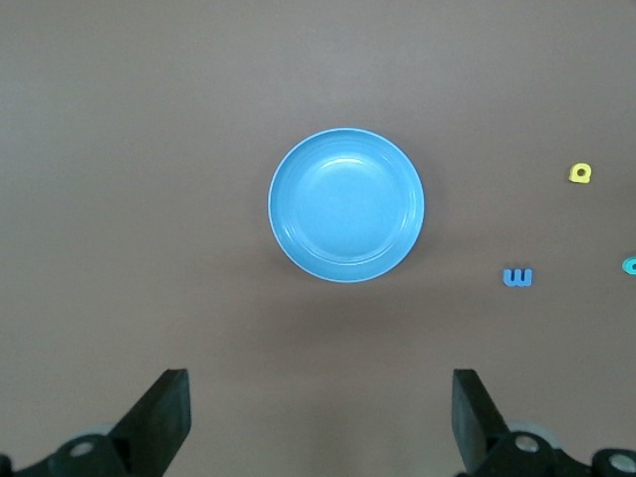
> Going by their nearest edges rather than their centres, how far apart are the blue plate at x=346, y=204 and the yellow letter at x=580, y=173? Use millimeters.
193 millimetres
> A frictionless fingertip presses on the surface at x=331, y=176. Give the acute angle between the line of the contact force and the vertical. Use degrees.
1°
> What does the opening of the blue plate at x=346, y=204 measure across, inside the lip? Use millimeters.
185 millimetres
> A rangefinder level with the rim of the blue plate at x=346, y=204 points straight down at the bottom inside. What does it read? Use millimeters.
20 millimetres
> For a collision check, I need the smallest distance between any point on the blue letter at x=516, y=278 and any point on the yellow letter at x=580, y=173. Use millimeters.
126 millimetres
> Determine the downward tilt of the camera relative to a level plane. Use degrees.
77°
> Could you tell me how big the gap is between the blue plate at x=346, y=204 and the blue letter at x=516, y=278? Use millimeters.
131 millimetres
